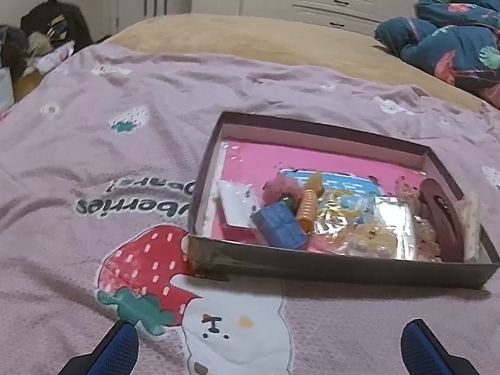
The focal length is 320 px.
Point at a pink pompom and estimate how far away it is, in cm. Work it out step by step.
Location: (281, 186)
Edge pixels: (263, 188), (302, 192)
Size in pixels = √((302 - 263)² + (192 - 188)²) = 39 px
Actual size ≈ 3.7 cm
Depth = focal length · actual size / size in pixels = 320 · 3.7 / 39 = 30.4 cm
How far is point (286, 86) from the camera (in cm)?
56.2
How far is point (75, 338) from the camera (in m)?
0.192
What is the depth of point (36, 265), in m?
0.221
